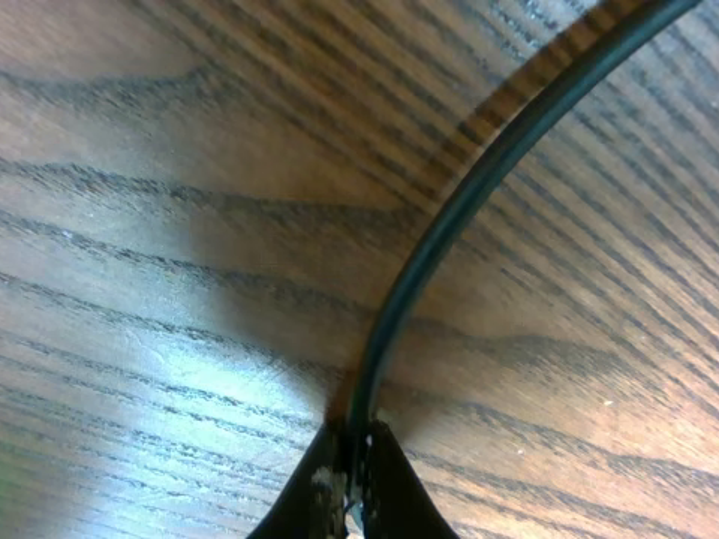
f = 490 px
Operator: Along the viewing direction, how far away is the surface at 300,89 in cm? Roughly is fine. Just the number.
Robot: 6
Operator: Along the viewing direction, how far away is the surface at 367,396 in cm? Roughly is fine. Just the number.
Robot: 8
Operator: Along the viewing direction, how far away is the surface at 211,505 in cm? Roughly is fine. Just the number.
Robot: 10
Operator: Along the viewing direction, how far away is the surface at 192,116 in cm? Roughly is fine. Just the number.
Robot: 6
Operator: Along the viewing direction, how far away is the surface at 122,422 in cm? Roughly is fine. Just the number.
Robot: 9
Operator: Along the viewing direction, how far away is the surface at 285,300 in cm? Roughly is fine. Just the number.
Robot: 8
